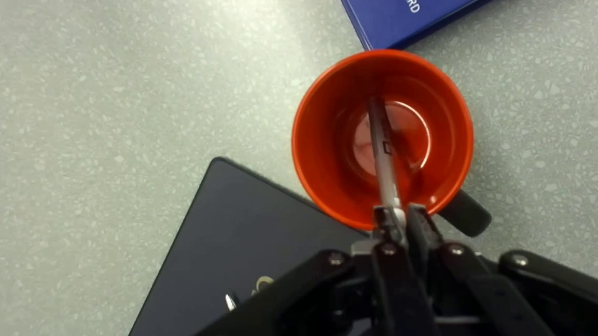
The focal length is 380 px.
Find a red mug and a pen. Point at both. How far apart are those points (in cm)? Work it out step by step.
Red mug: at (319, 168), depth ≈ 21.6 cm
Pen: at (381, 147), depth ≈ 20.2 cm
Difference across the image ≈ 3.5 cm
Depth difference = 21.6 - 20.2 = 1.4 cm
Distance = sqrt(difference across the image^2 + depth difference^2) = sqrt(3.5^2 + 1.4^2) = 3.8 cm
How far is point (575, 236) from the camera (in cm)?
24.7
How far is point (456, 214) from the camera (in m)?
0.19
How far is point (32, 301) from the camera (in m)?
0.35
